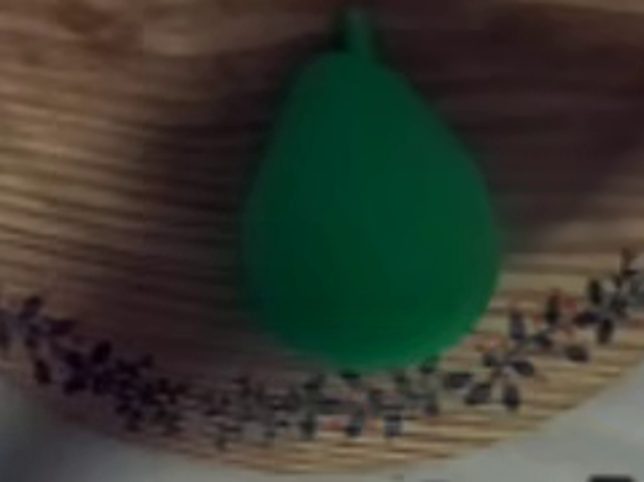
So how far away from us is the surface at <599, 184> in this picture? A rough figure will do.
28 centimetres
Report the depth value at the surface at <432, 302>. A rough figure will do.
24 centimetres
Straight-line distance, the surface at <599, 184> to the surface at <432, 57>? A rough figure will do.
6 centimetres
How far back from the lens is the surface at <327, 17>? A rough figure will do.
28 centimetres
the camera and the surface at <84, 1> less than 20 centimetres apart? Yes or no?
no
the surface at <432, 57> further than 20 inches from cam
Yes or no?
no
